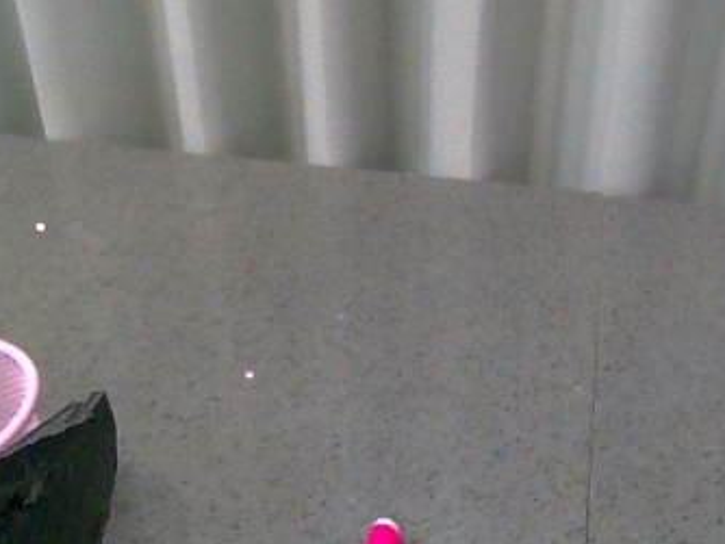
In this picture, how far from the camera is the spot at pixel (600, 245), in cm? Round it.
approx. 61 centimetres
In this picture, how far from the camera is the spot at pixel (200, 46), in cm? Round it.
approx. 70 centimetres
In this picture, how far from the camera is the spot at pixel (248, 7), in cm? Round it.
approx. 70 centimetres
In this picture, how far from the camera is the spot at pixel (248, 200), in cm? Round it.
approx. 68 centimetres
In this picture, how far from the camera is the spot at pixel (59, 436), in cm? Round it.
approx. 9 centimetres
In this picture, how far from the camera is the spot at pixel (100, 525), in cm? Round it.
approx. 10 centimetres
